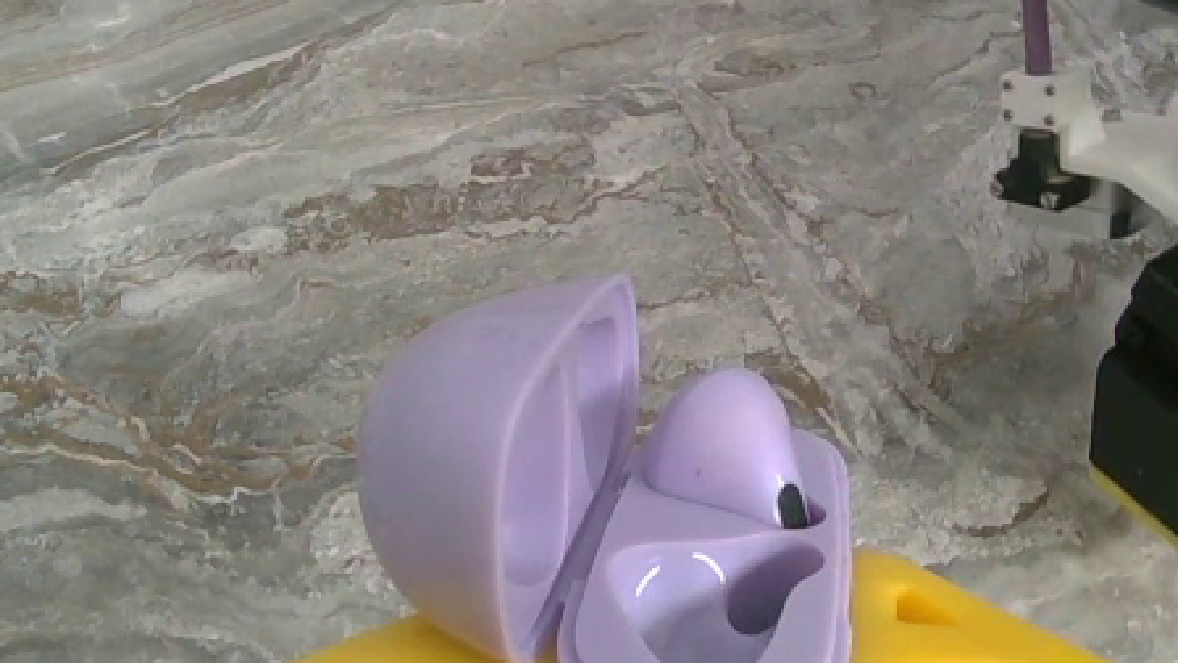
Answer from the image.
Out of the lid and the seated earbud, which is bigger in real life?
The lid.
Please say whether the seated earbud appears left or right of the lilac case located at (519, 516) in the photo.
Right.
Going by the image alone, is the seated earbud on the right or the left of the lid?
Right.
